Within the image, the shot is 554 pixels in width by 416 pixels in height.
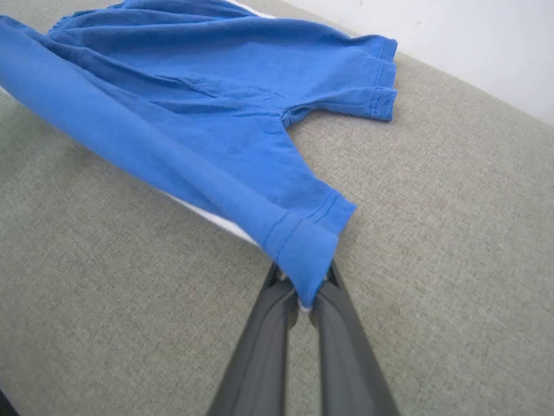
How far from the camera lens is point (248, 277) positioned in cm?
17.9

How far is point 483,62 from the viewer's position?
0.397 m

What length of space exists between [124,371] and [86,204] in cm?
11.4

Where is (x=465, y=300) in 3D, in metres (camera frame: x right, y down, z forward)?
(0.120, 0.059, 0.169)

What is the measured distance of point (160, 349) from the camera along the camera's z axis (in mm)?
164

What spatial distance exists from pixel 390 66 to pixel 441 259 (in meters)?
0.212

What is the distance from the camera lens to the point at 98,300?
17.8 centimetres

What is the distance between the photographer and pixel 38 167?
223 mm

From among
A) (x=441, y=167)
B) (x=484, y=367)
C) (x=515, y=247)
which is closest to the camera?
(x=484, y=367)

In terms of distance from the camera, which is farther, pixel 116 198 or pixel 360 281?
pixel 116 198

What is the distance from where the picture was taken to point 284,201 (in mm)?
187

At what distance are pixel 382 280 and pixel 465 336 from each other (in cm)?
5.8

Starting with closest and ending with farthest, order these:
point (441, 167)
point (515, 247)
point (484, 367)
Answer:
point (484, 367), point (515, 247), point (441, 167)

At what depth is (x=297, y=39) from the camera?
0.971 ft

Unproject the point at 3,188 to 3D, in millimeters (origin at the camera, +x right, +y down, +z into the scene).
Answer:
(-198, -14, 217)

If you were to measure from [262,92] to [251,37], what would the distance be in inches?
3.19

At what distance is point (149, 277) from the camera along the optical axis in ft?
0.599

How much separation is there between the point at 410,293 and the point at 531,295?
86mm

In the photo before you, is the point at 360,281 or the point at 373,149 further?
the point at 373,149

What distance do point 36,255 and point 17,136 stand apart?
0.367 ft

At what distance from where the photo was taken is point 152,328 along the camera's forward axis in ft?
0.555

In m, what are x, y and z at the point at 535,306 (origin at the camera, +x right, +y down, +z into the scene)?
(0.170, 0.065, 0.167)
